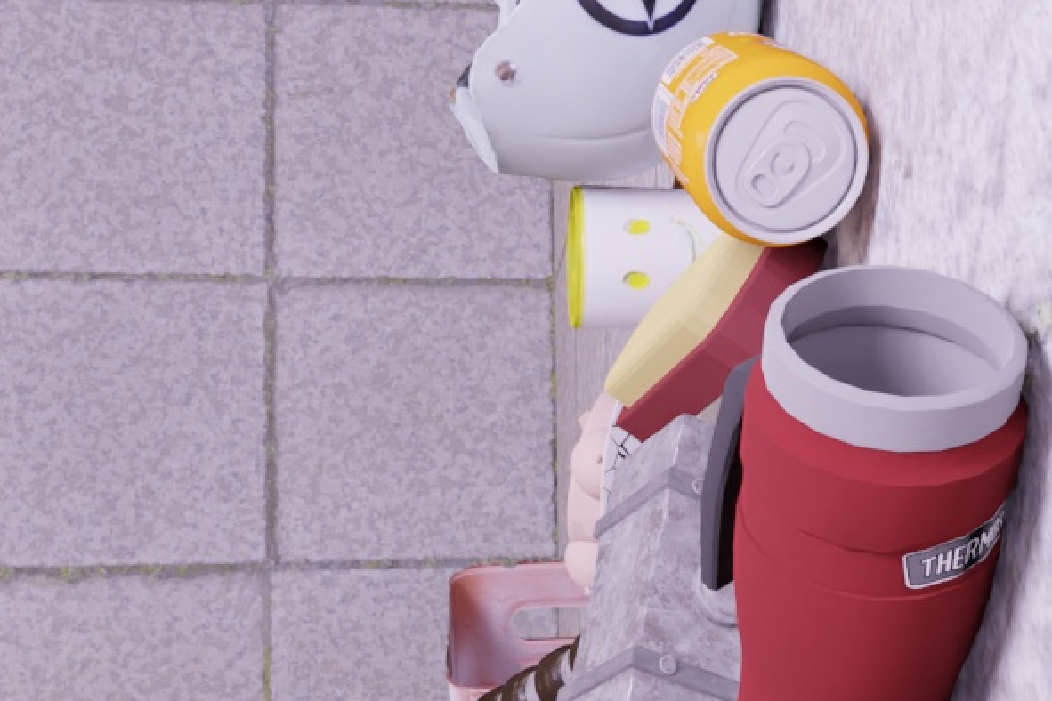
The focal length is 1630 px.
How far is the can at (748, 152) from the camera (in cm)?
71.9
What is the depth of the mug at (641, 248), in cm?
94.8
